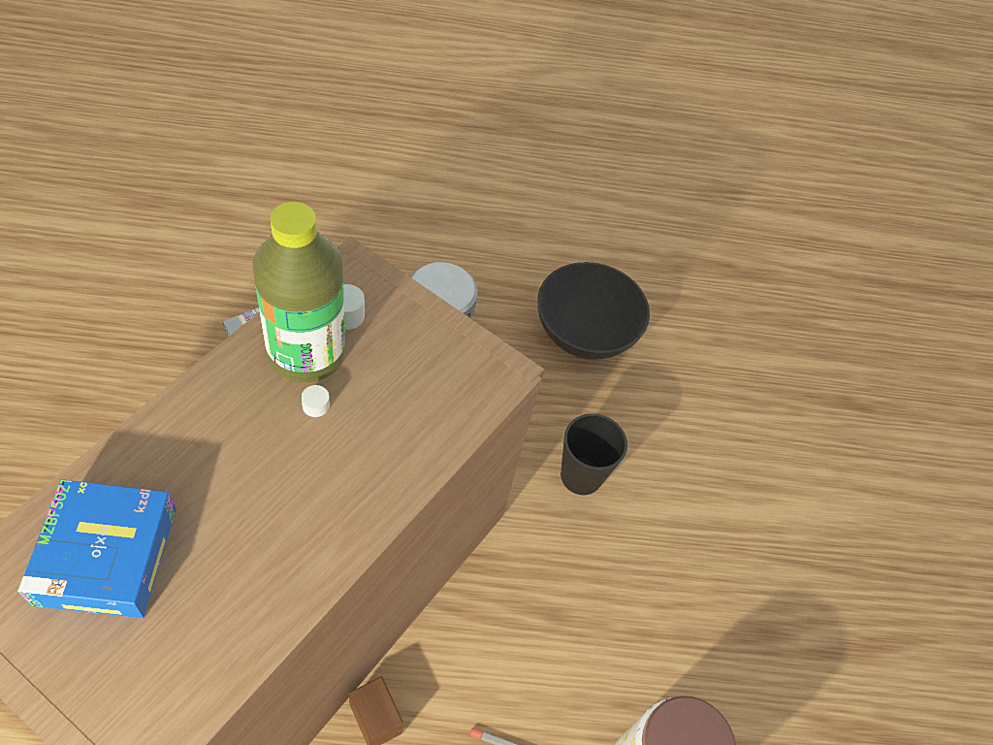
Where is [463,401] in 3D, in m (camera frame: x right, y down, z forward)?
(-0.027, 0.023, 0.734)

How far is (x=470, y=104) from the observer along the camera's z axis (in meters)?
1.335

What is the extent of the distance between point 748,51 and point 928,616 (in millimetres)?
929

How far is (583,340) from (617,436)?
0.183m

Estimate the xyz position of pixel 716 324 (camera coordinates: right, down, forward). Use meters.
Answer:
(0.278, -0.061, 1.159)

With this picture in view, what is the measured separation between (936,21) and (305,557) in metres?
1.495

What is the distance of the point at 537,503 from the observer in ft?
3.254

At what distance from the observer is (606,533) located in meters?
0.982

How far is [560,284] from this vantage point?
3.691 ft

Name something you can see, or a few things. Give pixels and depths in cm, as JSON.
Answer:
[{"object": "cap", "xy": [315, 401], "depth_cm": 70.4}, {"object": "box", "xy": [99, 549], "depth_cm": 60.5}]

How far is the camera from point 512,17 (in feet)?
4.785

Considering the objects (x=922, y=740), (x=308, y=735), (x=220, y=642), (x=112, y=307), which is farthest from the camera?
(x=112, y=307)

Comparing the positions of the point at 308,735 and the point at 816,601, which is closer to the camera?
the point at 308,735

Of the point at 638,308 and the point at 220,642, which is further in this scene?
the point at 638,308

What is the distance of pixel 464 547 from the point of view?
0.900 metres

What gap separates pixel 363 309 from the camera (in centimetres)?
75.3

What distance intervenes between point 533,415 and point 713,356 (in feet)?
0.810

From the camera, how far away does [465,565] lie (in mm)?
944
